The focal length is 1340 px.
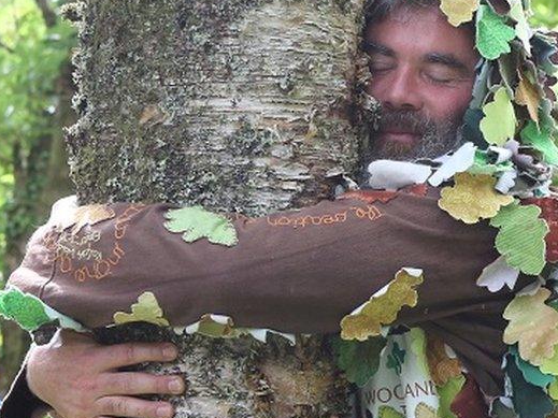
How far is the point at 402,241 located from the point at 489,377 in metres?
0.34

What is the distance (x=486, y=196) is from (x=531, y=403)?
1.20 ft

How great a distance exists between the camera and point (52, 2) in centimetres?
787

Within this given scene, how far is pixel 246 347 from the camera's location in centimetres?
215

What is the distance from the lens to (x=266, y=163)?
219 cm

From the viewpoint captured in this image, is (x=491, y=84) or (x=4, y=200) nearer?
(x=491, y=84)

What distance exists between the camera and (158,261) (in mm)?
2059

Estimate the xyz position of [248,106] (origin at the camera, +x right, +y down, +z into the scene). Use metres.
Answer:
(-0.05, -0.17, 2.20)

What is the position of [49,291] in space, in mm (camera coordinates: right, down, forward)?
(-366, 132, 2136)

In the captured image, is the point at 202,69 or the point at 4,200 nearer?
the point at 202,69

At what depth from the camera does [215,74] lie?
2.19m

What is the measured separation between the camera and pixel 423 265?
6.83 feet

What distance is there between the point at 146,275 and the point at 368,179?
1.52 feet

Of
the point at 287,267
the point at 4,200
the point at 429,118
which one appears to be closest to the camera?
the point at 287,267

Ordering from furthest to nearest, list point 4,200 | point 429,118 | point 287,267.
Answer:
point 4,200, point 429,118, point 287,267

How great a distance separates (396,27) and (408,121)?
176 mm

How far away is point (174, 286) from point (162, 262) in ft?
0.14

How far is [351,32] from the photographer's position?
234 centimetres

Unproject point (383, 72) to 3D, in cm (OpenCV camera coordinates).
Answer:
(19, -25, 244)

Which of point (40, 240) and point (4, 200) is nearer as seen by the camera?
point (40, 240)

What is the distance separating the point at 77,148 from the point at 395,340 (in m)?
0.65

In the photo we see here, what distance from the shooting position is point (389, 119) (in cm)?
241

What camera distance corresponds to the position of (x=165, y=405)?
214 centimetres
